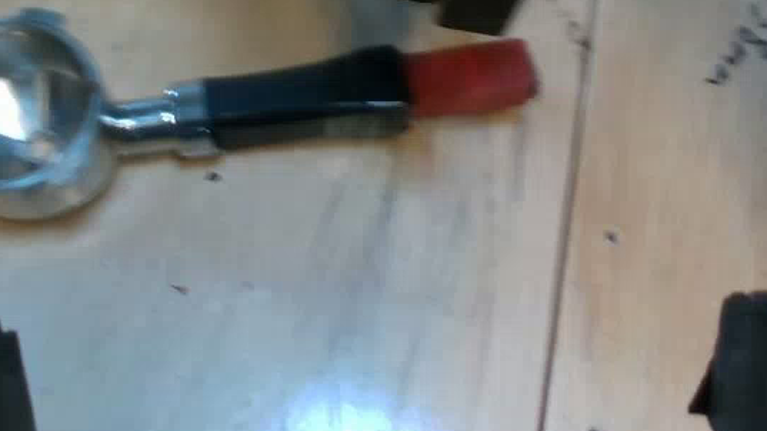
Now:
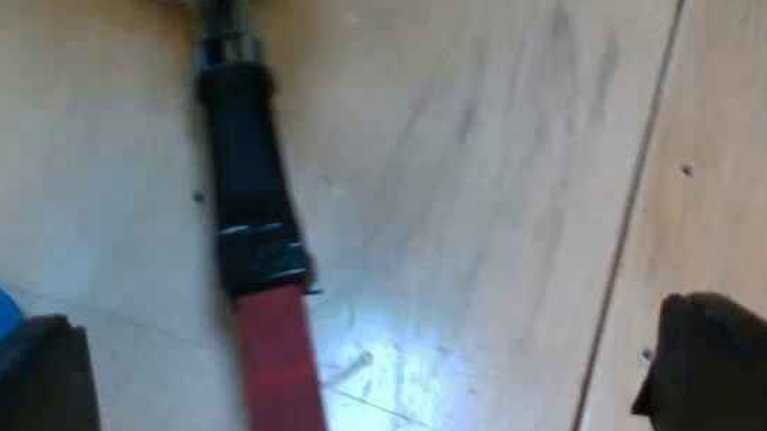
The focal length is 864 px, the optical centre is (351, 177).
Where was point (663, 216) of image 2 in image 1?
[593, 285]
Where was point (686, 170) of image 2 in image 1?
[610, 237]
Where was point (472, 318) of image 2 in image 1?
[410, 415]
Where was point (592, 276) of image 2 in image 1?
[529, 356]
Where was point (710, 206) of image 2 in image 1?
[638, 270]
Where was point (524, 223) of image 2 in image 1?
[455, 307]
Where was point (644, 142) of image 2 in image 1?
[566, 211]
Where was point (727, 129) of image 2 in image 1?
[645, 191]
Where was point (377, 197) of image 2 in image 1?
[300, 296]
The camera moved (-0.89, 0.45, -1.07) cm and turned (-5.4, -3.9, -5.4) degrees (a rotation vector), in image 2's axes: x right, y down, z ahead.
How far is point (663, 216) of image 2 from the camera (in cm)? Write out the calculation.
In image 1: (593, 285)
Lens distortion: small
With the camera's turn undone = (593, 285) rotated by (5.4, 3.9, 5.4) degrees = (648, 230)
Parallax in x = 648 - 663 = -15 px
Pixels from centre = 648 - 351 = 297 px
Depth = (focal length * move right - pixels from centre * move ahead) / parallax = (864 * (-0.89) - 297 * (-1.07)) / (-15) = (-768.96 - (-317.79)) / (-15) = -451.17 / (-15) = 30.1 cm
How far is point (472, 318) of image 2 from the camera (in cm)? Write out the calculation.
In image 1: (410, 415)
Lens distortion: small
With the camera's turn undone = (410, 415) rotated by (5.4, 3.9, 5.4) degrees = (449, 338)
Parallax in x = 449 - 472 = -23 px
Pixels from centre = 449 - 351 = 98 px
Depth = (focal length * move right - pixels from centre * move ahead) / parallax = (864 * (-0.89) - 98 * (-1.07)) / (-23) = (-768.96 - (-104.86)) / (-23) = -664.1 / (-23) = 28.9 cm
